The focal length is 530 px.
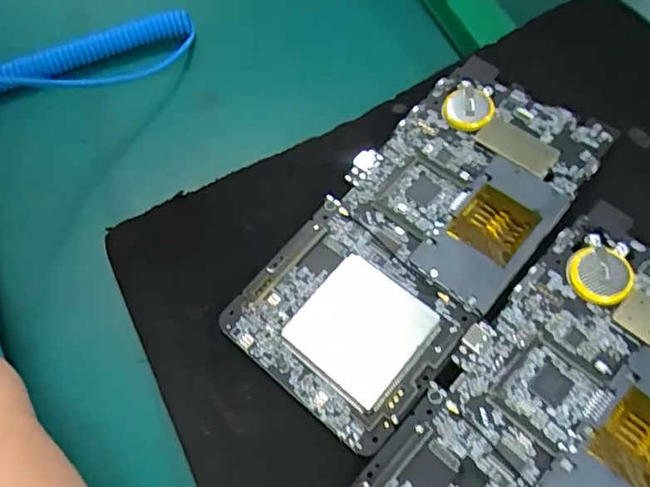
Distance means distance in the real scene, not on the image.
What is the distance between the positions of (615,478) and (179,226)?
175mm

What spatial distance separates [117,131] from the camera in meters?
0.250

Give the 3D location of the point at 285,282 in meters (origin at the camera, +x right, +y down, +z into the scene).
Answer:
(-0.015, 0.014, 0.197)

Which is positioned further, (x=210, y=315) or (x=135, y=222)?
(x=135, y=222)

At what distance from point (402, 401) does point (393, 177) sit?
85 millimetres

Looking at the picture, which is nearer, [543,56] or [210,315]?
[210,315]

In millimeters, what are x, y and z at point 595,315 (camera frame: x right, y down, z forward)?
(89, 24, 176)

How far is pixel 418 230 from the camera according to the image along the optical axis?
0.198 meters

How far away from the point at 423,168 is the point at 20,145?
0.612 ft

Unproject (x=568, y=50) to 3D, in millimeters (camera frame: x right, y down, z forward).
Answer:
(114, -90, 248)

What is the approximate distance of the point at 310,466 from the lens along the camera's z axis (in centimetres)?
16.9

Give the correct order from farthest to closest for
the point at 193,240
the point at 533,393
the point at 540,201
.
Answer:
1. the point at 193,240
2. the point at 540,201
3. the point at 533,393

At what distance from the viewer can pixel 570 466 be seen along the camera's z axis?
0.516 feet

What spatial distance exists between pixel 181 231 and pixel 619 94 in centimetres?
22.1

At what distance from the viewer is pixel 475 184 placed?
0.200 m

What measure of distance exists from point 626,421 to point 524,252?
0.199 ft

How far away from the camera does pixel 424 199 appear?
0.670 feet

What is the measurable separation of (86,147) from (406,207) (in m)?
0.154

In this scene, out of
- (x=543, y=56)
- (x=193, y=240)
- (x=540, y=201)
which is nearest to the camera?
(x=540, y=201)

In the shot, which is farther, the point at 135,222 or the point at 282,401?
the point at 135,222

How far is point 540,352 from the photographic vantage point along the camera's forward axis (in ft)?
0.570

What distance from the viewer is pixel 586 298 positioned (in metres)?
0.179

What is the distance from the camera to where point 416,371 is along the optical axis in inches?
6.99
